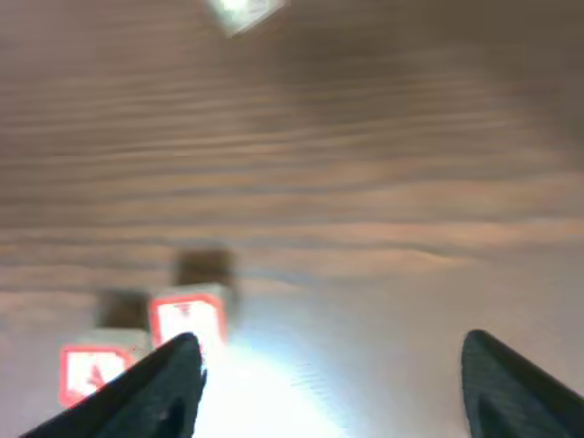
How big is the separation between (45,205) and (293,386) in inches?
6.86

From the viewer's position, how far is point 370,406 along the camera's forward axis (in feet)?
0.757

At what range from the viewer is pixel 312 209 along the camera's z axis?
230 millimetres

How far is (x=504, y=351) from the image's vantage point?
0.074m

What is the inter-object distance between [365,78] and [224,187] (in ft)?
0.341

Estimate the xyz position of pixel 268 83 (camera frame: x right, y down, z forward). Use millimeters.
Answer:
(-13, -78, 229)

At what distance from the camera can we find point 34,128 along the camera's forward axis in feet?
0.760

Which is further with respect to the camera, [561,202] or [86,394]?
[561,202]

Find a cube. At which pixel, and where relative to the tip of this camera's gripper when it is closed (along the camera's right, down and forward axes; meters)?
(94, 372), offset (-0.105, 0.041, 0.108)

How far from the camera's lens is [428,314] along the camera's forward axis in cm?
22.9

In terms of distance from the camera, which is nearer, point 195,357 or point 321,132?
point 195,357

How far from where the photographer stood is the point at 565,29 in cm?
22.5

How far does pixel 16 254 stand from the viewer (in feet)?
0.764

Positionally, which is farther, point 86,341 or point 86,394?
point 86,341

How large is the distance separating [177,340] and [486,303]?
0.199 m

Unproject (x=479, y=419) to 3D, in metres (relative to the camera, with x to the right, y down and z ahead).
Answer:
(0.038, 0.041, 0.077)

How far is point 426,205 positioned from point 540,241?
0.075m

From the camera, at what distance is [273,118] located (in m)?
0.229
